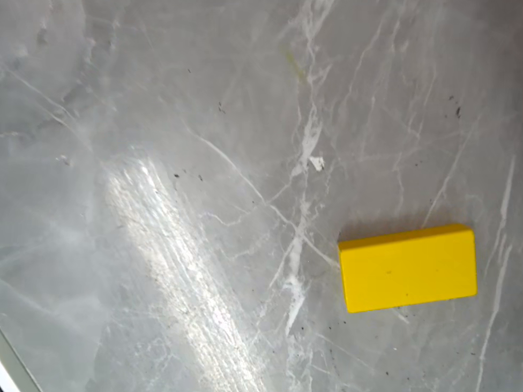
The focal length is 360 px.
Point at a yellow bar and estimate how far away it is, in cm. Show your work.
Position in the image: (408, 268)
Edges: (341, 277), (476, 258)
Apparent size = √((476 − 341)² + (277 − 258)²) = 136 px
Actual size ≈ 6.2 cm
Distance from the camera = focal length × actual size / apparent size = 360 × 6.2 / 136 = 16.4 cm
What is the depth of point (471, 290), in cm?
16.8
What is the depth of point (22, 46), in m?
0.17
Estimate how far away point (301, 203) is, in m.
0.18
